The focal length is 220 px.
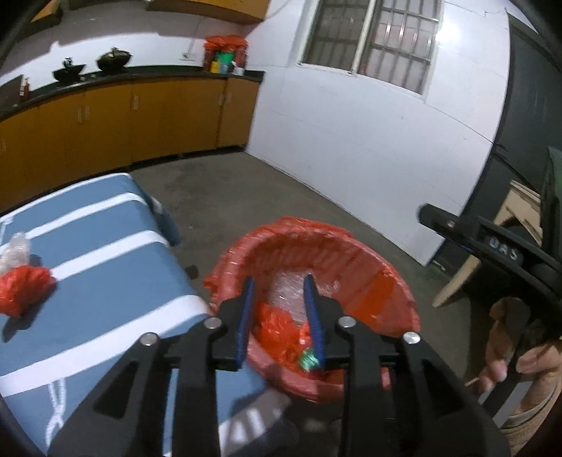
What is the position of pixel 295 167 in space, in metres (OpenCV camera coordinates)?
(0.123, -0.531, 1.769)

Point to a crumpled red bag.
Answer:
(25,287)

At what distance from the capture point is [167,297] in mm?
202

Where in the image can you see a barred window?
(369,39)

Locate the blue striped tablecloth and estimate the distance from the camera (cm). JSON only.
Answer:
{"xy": [105, 253], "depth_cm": 21.7}

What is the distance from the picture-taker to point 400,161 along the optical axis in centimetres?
115.9

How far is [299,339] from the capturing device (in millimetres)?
275

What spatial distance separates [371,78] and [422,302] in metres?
1.433

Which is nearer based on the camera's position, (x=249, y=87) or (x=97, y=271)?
(x=97, y=271)

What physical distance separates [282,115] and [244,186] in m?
0.744

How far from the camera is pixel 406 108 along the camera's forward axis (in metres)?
1.008

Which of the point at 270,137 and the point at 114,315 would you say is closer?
the point at 114,315

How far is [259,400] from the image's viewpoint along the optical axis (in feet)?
0.464

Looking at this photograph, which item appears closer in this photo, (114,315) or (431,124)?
(114,315)

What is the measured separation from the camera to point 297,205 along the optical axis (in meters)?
1.483

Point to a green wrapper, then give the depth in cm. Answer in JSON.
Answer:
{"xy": [308, 359], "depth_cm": 25.1}

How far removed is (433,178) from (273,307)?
1252mm

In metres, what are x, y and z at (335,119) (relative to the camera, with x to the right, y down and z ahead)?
(0.392, -0.800, 1.372)

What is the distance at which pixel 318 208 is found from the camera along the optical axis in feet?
4.931

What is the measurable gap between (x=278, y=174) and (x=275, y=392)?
179.7 cm

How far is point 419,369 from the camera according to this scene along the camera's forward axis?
0.050 meters
